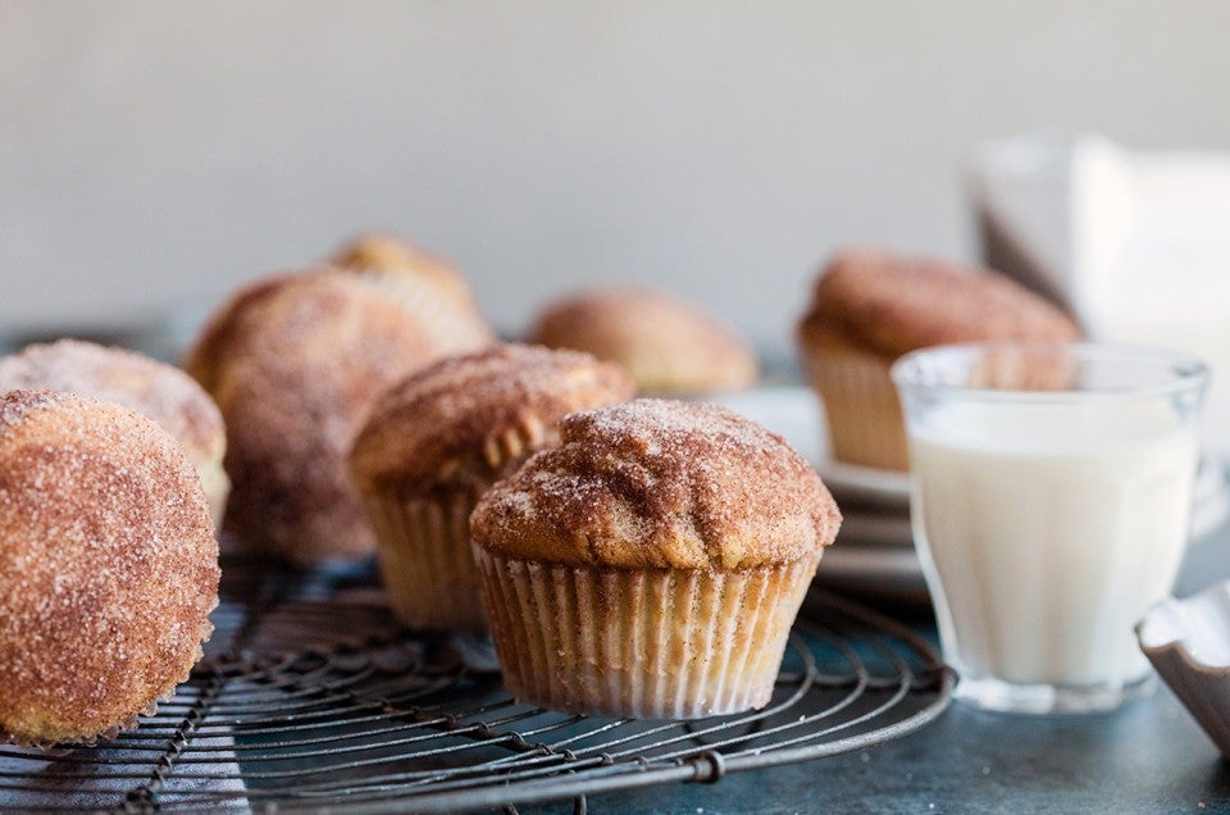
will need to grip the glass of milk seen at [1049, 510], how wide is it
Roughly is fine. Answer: approx. 7 cm
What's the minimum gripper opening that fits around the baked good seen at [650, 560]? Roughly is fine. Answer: approx. 8 cm
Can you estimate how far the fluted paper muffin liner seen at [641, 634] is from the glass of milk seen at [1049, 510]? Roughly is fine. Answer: approx. 11 cm
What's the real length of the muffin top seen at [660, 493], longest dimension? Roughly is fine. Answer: approx. 7 cm
